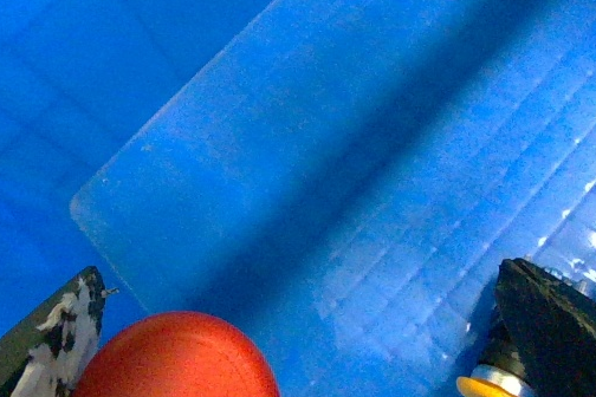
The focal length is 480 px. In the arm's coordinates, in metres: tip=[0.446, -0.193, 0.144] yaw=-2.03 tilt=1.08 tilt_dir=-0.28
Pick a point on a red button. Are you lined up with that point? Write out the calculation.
Red button: pixel (175, 381)
Going straight down, the gripper lands at: (397, 379)
Error right in the image ≈ -0.018 m
Error up in the image ≈ -0.021 m
Image right, in the arm's axes = (cos(yaw), sin(yaw)) = (cos(-2.03), sin(-2.03)) = (-0.443, -0.896)
Image up, in the arm's axes = (-sin(yaw), cos(yaw)) = (0.896, -0.443)
Move = error right · image right + error up · image up = -0.018 · (-0.443, -0.896) + (-0.021) · (0.896, -0.443) = (-0.011, 0.025) m
Target = tip + move = (0.446, -0.193) + (-0.011, 0.025) = (0.435, -0.168) m
Length of the move = √((-0.011)² + 0.025²) = 0.027 m
Lined up (within 0.02 m)? 0.027 ≥ 0.02, so no
